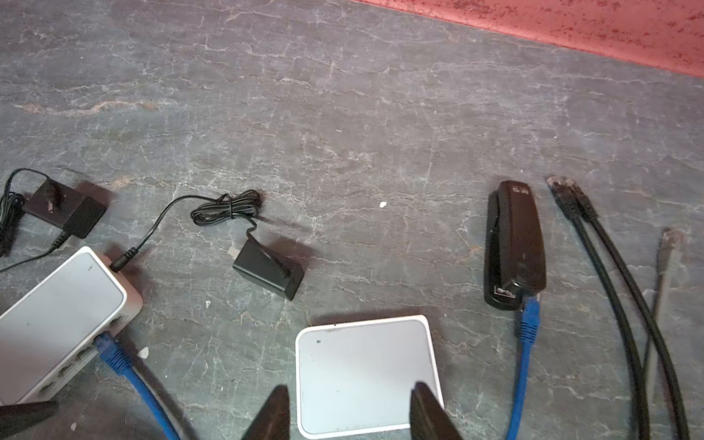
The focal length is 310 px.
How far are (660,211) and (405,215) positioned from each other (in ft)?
0.815

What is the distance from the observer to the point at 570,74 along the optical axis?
1.245ft

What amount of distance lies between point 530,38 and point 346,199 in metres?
0.336

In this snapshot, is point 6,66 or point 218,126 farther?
point 6,66

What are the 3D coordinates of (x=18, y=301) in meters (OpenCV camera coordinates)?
(-0.270, 0.062, 0.241)

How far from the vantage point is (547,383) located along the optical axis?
24.1cm

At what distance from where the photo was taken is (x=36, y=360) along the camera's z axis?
22.3cm

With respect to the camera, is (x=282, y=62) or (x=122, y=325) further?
(x=282, y=62)

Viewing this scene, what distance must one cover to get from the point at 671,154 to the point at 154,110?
1.873 feet

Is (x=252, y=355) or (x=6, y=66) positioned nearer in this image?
(x=252, y=355)

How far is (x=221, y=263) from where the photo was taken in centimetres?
27.9

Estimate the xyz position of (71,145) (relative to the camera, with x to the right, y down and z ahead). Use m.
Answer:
(-0.310, -0.076, 0.332)

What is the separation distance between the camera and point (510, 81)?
375 mm

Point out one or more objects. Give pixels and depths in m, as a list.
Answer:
- bench (340, 104): 0.359 m

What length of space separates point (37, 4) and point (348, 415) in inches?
25.62

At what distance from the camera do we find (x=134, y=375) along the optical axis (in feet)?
0.751

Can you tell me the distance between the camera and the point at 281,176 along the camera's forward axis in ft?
1.045

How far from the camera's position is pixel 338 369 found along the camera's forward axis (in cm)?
22.3
